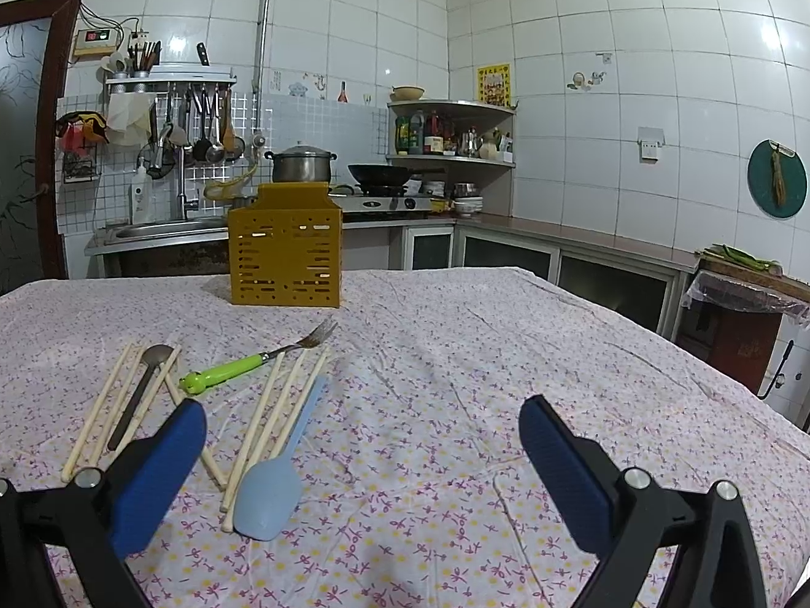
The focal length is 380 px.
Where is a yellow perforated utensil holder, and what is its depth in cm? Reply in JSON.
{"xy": [286, 253], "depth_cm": 48.7}
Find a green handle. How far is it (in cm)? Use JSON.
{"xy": [249, 363], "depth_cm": 32.7}
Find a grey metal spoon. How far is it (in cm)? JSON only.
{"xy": [142, 388], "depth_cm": 27.8}
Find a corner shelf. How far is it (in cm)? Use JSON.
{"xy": [451, 136], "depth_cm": 205.9}
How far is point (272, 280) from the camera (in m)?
0.50
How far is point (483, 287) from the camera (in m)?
0.59
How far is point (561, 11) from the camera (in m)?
1.47
